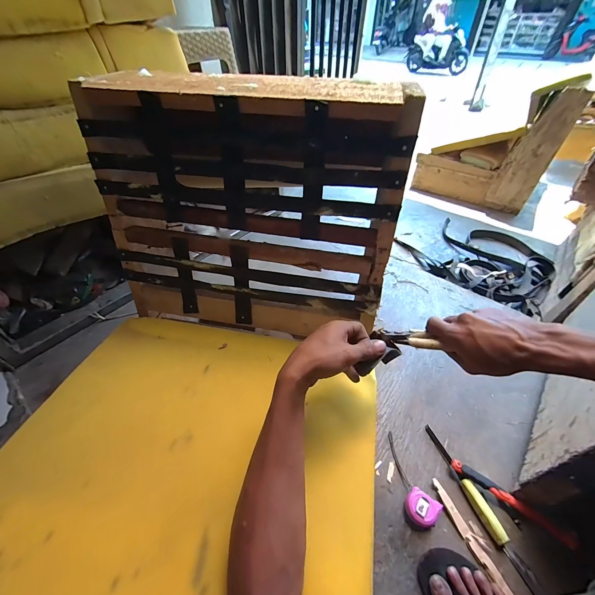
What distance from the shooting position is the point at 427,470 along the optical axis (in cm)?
60.9

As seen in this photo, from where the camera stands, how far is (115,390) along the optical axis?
0.432 metres

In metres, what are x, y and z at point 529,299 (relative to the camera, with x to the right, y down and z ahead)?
(0.932, 0.008, 1.099)

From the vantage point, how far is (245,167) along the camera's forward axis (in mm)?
420

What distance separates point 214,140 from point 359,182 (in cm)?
22.0

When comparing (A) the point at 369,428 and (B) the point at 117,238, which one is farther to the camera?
(B) the point at 117,238

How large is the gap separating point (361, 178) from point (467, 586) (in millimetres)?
701

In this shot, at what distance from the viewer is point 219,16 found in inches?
43.70

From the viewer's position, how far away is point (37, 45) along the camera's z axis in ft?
1.767

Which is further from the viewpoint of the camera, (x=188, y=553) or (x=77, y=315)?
(x=77, y=315)

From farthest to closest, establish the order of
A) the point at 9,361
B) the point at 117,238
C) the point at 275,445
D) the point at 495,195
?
the point at 495,195 → the point at 9,361 → the point at 117,238 → the point at 275,445

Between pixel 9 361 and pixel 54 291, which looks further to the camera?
pixel 54 291

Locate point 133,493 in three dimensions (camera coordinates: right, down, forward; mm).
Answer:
(-204, 245, 342)

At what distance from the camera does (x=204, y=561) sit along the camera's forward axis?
0.307m

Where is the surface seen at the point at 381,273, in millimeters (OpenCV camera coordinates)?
(138, -40, 452)

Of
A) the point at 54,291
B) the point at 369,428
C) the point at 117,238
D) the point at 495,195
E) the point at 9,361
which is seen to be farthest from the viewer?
the point at 495,195

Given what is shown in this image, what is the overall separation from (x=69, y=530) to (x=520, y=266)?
163.0 centimetres

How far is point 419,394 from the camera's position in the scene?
0.736 meters

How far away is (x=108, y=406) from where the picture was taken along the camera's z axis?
0.410m

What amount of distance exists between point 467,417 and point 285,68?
190.7cm

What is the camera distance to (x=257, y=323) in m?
0.553

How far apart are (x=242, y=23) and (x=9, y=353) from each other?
5.288ft

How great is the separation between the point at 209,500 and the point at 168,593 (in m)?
0.083
